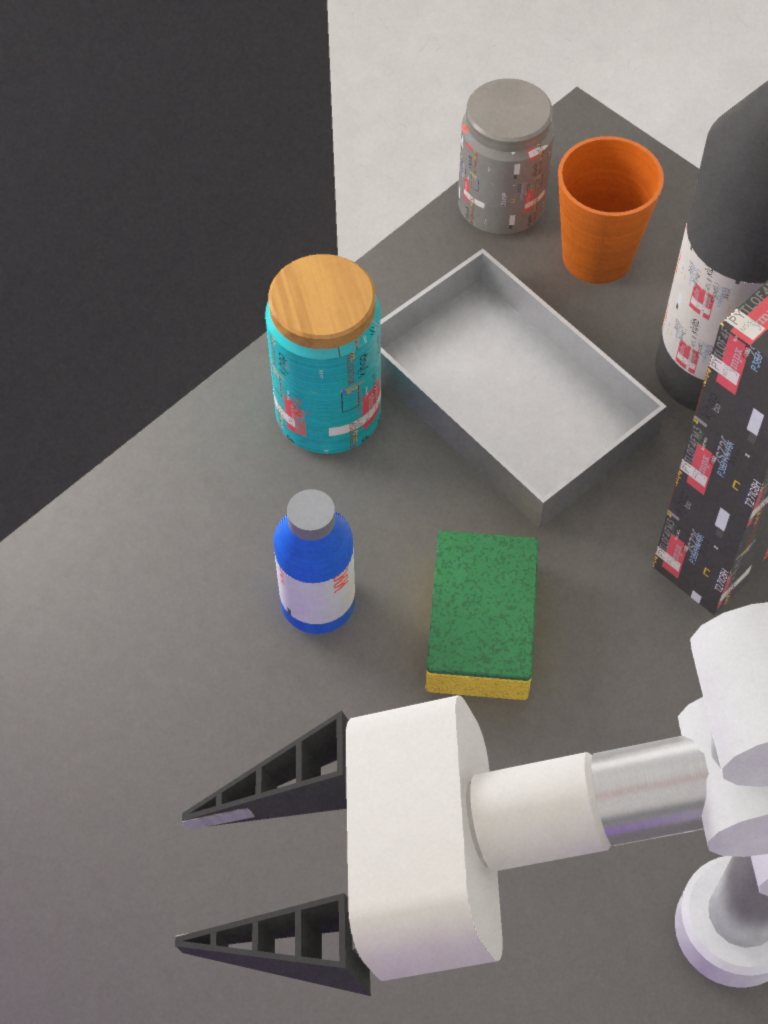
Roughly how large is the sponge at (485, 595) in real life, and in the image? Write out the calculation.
Physical span ≈ 11.1 cm
Opposite edges: (477, 695), (490, 534)
Span in pixels = √((490 - 477)² + (695 - 534)²) = 162 px
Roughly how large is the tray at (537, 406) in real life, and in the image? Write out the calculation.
Physical span ≈ 19.8 cm
Opposite edges: (418, 294), (608, 473)
Span in pixels = √((608 - 418)² + (473 - 294)²) = 261 px
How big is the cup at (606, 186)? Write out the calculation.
Physical span ≈ 10.9 cm
Opposite edges: (572, 273), (625, 139)
Span in pixels = √((625 - 572)² + (273 - 139)²) = 144 px
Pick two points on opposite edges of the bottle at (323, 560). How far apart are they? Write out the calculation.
Physical span ≈ 5.0 cm
Opposite edges: (276, 565), (353, 558)
Span in pixels = √((353 - 276)² + (565 - 558)²) = 77 px
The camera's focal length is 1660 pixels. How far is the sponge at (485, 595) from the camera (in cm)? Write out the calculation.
Depth = focal length · physical span / span in pixels = 1660 · 11.1 / 162 = 113.7 cm
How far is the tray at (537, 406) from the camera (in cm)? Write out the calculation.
Depth = focal length · physical span / span in pixels = 1660 · 19.8 / 261 = 125.9 cm
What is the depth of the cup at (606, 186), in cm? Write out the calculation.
Depth = focal length · physical span / span in pixels = 1660 · 10.9 / 144 = 125.7 cm
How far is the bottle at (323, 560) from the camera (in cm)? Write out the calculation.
Depth = focal length · physical span / span in pixels = 1660 · 5.0 / 77 = 107.8 cm
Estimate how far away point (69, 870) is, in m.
1.05
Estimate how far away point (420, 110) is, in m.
2.34
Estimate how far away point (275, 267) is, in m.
1.85
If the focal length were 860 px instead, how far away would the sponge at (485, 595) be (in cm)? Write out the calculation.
Depth = focal length · physical span / span in pixels = 860 · 11.1 / 162 = 58.9 cm
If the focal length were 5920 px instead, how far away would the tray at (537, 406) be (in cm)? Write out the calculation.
Depth = focal length · physical span / span in pixels = 5920 · 19.8 / 261 = 449.1 cm
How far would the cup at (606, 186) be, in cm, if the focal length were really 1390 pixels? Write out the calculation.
Depth = focal length · physical span / span in pixels = 1390 · 10.9 / 144 = 105.2 cm
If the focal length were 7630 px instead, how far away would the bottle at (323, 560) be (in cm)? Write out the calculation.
Depth = focal length · physical span / span in pixels = 7630 · 5.0 / 77 = 495.5 cm
